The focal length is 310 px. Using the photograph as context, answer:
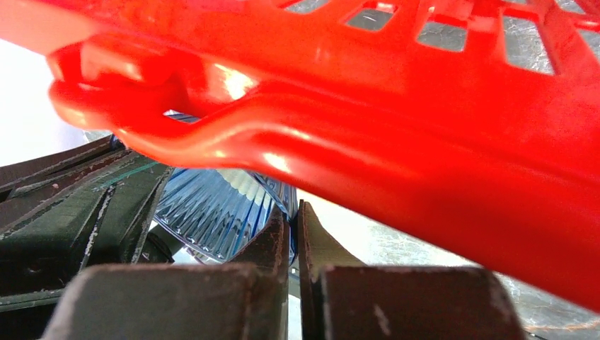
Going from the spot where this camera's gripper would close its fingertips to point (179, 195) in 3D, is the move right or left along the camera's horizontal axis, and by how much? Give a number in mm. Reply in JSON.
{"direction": "left", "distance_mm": 66}

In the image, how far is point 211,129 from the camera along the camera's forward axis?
45 mm

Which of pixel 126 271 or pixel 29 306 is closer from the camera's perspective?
pixel 126 271

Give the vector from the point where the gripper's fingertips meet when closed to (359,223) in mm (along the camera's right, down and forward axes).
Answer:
(77, 47, 226)

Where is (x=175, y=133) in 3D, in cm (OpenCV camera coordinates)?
(-2.0, -0.6, 5.0)

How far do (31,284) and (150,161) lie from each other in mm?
68

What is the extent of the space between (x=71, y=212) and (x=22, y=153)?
2.088ft

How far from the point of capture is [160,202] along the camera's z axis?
0.553 ft

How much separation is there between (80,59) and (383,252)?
0.38 metres

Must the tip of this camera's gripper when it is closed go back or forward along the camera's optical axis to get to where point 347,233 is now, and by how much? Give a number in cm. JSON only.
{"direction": "forward", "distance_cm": 24.5}

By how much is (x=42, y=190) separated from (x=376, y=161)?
0.14m

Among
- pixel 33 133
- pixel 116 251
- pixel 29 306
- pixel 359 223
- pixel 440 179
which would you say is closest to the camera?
pixel 440 179

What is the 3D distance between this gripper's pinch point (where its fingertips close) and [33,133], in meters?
0.68

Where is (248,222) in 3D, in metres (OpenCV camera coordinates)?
(-0.029, 0.030, 0.179)

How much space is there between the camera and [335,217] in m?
0.39

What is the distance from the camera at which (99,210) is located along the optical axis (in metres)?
0.14

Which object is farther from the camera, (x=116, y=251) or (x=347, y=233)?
(x=347, y=233)

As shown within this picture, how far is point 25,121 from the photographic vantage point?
0.57 m

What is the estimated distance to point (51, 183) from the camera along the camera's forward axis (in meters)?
0.12

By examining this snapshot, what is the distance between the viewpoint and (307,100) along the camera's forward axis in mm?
41

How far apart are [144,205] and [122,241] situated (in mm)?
22

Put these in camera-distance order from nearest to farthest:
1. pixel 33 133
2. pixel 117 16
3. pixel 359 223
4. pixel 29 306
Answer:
1. pixel 117 16
2. pixel 29 306
3. pixel 359 223
4. pixel 33 133

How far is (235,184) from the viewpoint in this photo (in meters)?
0.18

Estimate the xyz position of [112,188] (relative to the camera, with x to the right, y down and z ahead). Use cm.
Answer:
(-8.4, 0.8, 13.7)

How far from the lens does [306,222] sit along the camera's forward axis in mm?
109

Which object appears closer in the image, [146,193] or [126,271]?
[126,271]
